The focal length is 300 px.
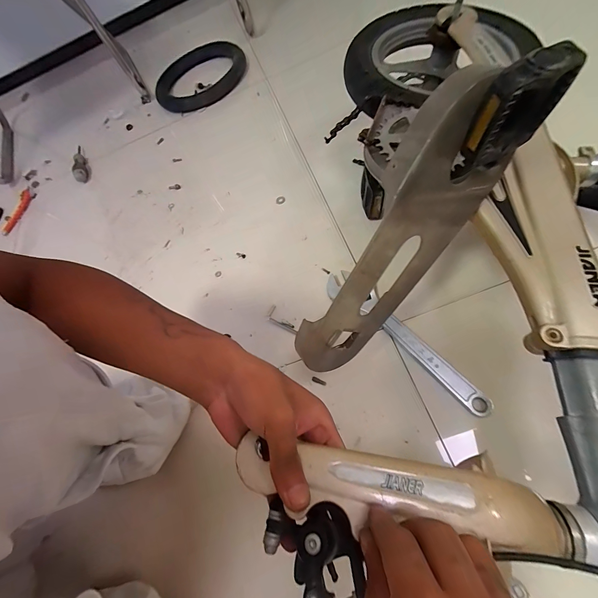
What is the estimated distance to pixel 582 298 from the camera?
0.284 meters

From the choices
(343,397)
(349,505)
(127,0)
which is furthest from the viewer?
(127,0)

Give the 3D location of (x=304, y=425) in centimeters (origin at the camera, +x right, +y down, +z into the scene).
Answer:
(0.4, 9.9, 23.7)

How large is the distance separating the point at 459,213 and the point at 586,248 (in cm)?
12.3

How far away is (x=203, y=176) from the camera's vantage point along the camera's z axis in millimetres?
737

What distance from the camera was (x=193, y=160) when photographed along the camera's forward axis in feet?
2.522

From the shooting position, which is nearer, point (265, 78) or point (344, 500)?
point (344, 500)

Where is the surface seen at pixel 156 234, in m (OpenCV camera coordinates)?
(-0.324, -0.147, 0.689)

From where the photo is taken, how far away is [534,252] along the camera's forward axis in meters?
0.310

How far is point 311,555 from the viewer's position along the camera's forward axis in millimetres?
189

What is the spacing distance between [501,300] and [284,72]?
0.818 metres

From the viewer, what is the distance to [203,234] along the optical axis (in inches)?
25.84

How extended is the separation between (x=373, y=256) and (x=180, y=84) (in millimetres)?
1044

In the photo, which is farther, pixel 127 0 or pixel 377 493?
pixel 127 0

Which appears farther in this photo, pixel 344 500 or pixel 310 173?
pixel 310 173

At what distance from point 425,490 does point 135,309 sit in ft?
0.904

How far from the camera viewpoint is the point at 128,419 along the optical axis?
0.293 m

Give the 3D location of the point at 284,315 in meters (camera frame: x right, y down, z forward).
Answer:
(-0.025, 0.028, 0.524)

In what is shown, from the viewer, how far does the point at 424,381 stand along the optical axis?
1.402 feet

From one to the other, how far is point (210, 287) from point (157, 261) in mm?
154

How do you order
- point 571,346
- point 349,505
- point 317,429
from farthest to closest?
point 571,346
point 317,429
point 349,505

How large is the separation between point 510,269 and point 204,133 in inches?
31.62

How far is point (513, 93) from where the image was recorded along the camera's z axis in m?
0.206
